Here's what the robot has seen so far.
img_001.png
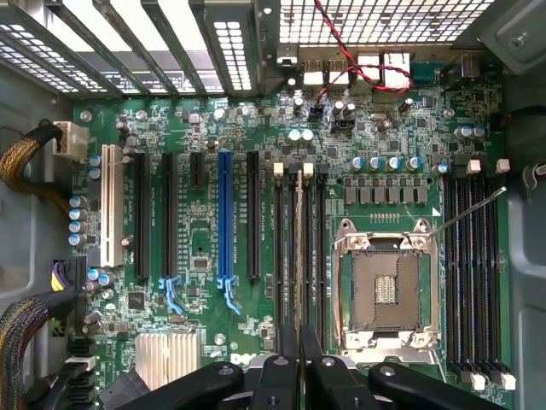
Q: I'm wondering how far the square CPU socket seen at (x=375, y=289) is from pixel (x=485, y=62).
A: 0.183 metres
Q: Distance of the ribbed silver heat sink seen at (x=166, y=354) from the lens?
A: 0.239 metres
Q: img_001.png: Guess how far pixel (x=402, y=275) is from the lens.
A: 0.244 metres
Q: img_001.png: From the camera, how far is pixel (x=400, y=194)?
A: 0.246 metres
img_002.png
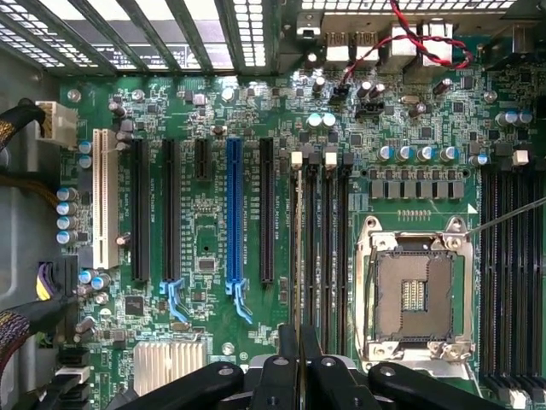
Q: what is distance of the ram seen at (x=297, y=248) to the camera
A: 0.215 metres
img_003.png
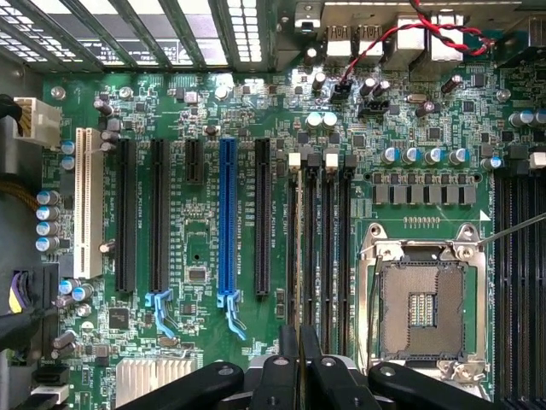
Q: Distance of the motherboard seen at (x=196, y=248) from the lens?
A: 0.203 metres
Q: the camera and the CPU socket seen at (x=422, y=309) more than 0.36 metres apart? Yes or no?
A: no
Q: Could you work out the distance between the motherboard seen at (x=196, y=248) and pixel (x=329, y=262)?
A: 0.081 metres
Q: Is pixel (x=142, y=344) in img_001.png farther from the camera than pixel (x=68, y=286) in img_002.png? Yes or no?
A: yes
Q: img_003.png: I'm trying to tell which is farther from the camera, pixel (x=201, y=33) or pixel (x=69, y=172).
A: pixel (x=69, y=172)
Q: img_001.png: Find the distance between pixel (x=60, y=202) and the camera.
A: 0.239 metres
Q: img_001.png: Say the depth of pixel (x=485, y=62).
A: 0.240 metres
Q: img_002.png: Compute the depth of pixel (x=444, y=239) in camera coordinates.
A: 0.215 metres
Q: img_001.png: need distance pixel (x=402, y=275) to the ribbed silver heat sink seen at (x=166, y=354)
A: 0.179 metres
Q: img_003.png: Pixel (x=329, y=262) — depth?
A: 0.201 metres
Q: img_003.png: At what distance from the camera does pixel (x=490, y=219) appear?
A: 0.202 metres
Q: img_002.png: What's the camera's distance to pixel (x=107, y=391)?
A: 0.220 metres
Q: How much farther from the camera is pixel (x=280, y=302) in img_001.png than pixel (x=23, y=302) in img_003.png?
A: 0.080 metres
